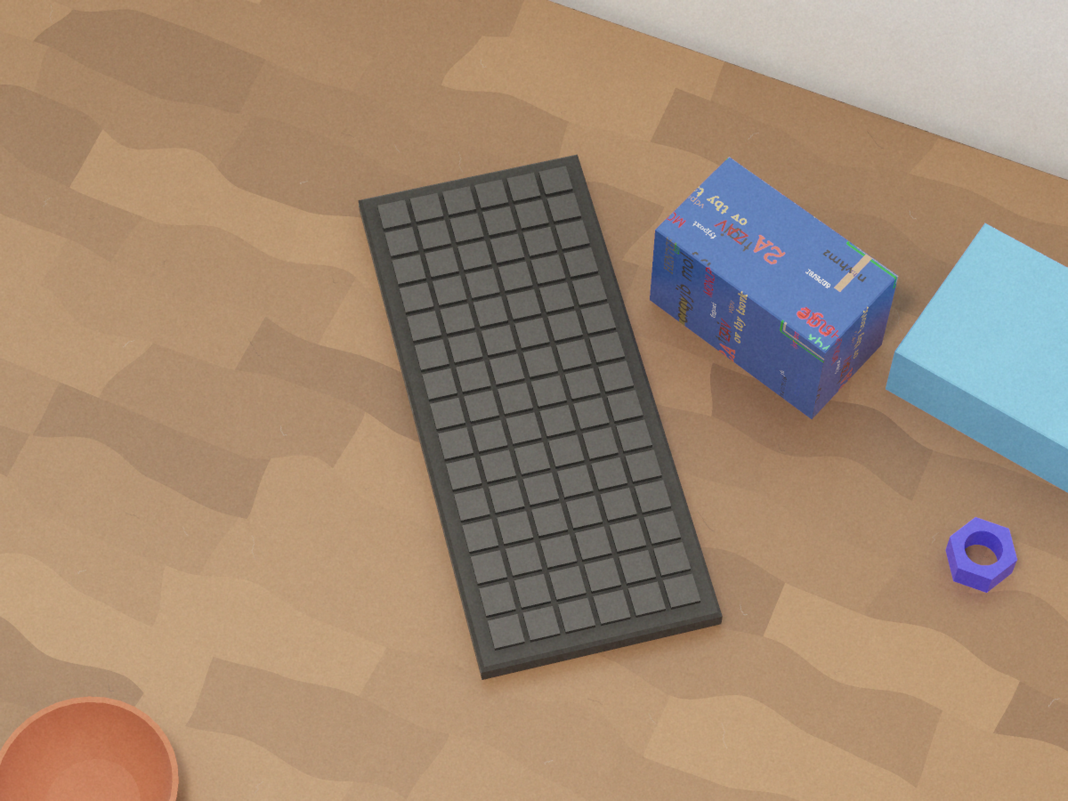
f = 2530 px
[request] Could you work out the distance between the spot at pixel (595, 440) and the box at pixel (771, 287), in metres?
[reply] 0.13
[request] Let me know the depth of the spot at pixel (595, 440). I need it in metres.
[reply] 1.37
[request] What's the as-the-crow-flies distance from the keyboard at pixel (536, 418) to the nut at pixel (989, 539), in metres?
[reply] 0.25
